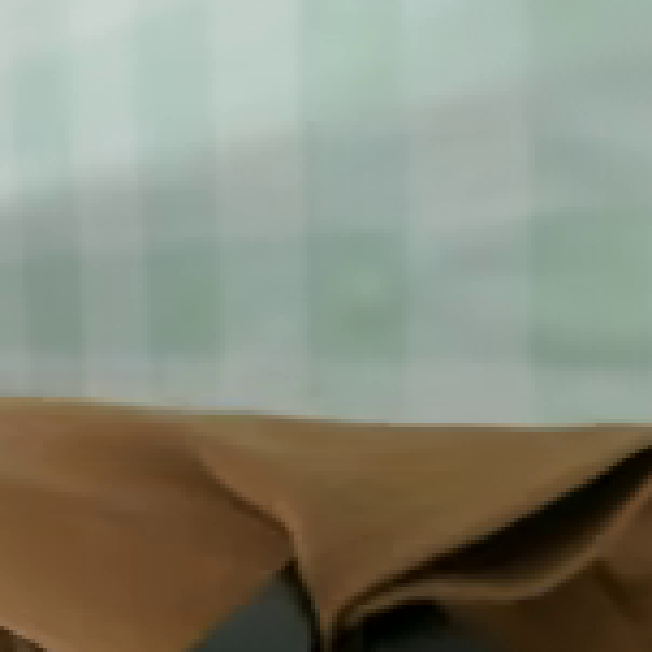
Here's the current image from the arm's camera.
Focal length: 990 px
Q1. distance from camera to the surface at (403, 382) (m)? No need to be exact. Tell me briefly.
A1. The z-distance from the camera to the surface at (403, 382) is 0.29 meters.

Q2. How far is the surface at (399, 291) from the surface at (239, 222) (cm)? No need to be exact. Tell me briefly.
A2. The real-world distance between the surface at (399, 291) and the surface at (239, 222) is approximately 7 centimeters.

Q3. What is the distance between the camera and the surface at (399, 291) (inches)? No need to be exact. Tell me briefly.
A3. Relative to the camera, the surface at (399, 291) sits at a depth of 11 inches.

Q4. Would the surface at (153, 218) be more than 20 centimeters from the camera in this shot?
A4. yes

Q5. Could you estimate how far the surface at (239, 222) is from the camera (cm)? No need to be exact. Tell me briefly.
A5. The camera is separated from the surface at (239, 222) by 33 centimeters.

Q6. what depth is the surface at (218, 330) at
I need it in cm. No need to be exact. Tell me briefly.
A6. The estimated depth of the surface at (218, 330) from the camera is 34 centimeters.

